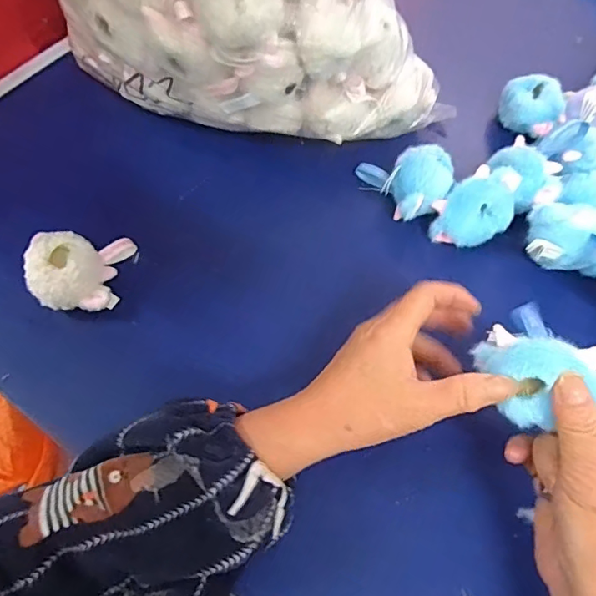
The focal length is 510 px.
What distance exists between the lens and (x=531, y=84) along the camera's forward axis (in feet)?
1.54

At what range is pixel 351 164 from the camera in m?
0.46

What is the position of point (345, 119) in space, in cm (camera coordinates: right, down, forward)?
(3.8, -14.2, 40.7)

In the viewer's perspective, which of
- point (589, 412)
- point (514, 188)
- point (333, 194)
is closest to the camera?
point (589, 412)

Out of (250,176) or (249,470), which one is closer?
(249,470)

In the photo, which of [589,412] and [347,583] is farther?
[347,583]

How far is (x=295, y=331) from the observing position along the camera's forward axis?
0.41 m

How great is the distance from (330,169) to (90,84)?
0.25 m

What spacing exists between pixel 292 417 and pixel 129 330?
0.546 feet

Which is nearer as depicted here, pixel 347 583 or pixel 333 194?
pixel 347 583

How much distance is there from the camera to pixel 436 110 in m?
0.48

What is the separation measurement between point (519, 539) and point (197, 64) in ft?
1.23

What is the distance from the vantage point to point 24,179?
438 millimetres

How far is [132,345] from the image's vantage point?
0.39m

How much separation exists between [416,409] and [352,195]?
0.23 metres

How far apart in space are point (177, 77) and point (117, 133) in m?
0.12

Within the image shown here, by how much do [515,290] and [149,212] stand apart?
1.022ft

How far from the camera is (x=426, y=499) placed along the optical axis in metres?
0.33

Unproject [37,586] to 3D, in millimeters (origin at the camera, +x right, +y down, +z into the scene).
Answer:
(-131, 145, 257)

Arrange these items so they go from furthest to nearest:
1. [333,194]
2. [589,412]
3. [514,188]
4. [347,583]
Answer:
[333,194], [514,188], [347,583], [589,412]

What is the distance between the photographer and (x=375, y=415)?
0.28m

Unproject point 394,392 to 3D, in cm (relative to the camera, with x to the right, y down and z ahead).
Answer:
(5.4, 5.3, 28.5)

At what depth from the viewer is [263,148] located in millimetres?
477
